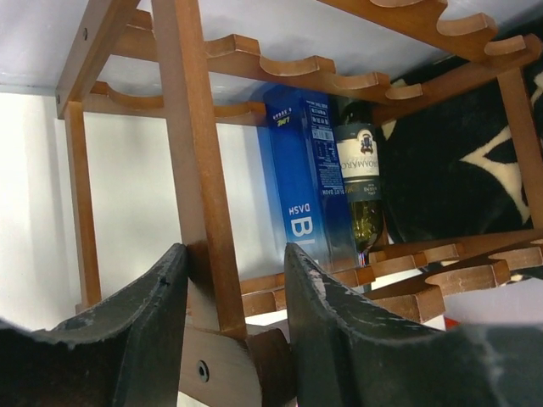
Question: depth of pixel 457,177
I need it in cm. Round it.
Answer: roughly 49 centimeters

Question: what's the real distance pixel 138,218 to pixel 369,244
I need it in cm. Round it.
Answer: roughly 28 centimeters

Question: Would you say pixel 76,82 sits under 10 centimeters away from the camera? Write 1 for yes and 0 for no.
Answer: 0

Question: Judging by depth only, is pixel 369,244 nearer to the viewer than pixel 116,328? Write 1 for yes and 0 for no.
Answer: 0

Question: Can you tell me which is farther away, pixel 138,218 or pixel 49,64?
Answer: pixel 138,218

